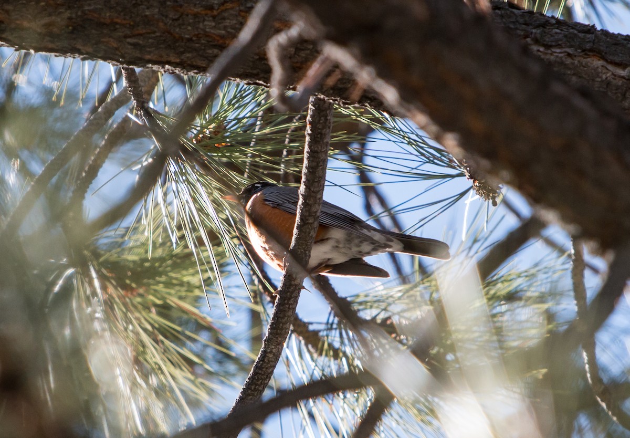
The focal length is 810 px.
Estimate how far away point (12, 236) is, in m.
0.450
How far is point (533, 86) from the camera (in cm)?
41.9
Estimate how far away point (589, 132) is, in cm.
42.2
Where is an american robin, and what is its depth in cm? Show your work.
Pixel: (329, 236)
Edge pixels: (223, 196), (447, 259)
Size in the image = √((447 - 223)² + (259 - 196)²) = 233 px
Actual size ≈ 23.5 cm
Distance from the camera = focal length · actual size / size in the image = 810 · 23.5 / 233 = 81.7 cm
